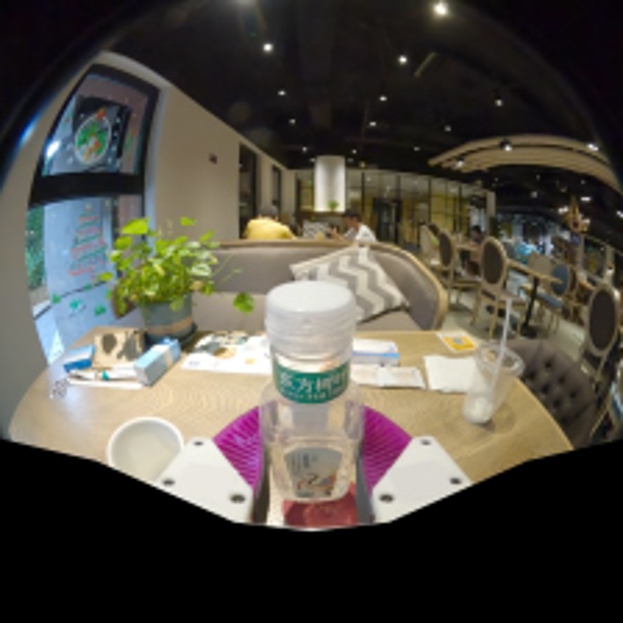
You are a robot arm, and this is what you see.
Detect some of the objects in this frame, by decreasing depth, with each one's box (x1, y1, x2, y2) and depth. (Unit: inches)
- wooden chair: [439, 231, 481, 306]; 98.0 in
- wooden chair: [470, 236, 526, 339]; 72.6 in
- gray sofa: [192, 239, 448, 331]; 56.3 in
- chevron pillow: [289, 245, 409, 323]; 48.0 in
- white paper: [181, 334, 273, 375]; 18.6 in
- white paper: [350, 364, 426, 389]; 16.4 in
- white paper: [426, 356, 476, 392]; 15.9 in
- potted green plant: [100, 217, 253, 345]; 15.8 in
- blue tissue box: [134, 339, 181, 387]; 14.2 in
- clear plastic cup: [462, 342, 526, 423]; 10.2 in
- white cup: [106, 417, 184, 484]; 6.6 in

